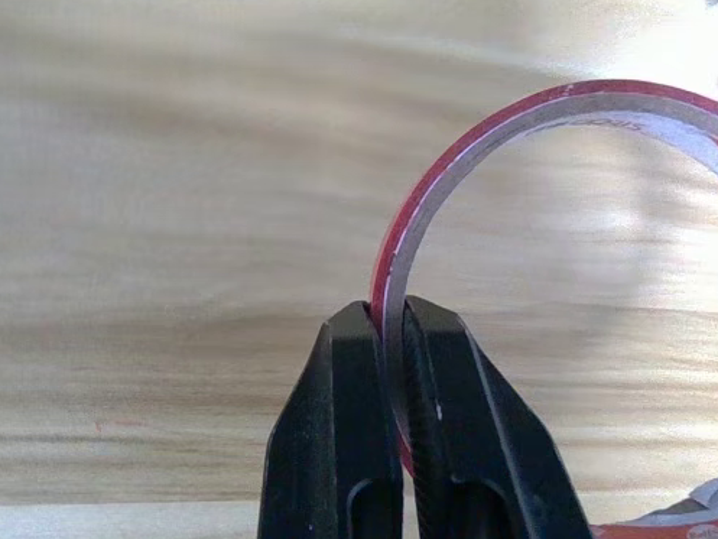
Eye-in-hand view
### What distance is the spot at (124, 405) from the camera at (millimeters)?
133 mm

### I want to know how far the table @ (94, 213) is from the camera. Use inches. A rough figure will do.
5 in

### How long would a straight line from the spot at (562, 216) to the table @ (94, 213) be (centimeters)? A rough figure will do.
13 cm

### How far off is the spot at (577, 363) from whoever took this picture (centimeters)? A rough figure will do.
16 cm

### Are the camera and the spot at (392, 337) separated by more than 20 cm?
No

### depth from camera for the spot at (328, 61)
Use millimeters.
165 mm

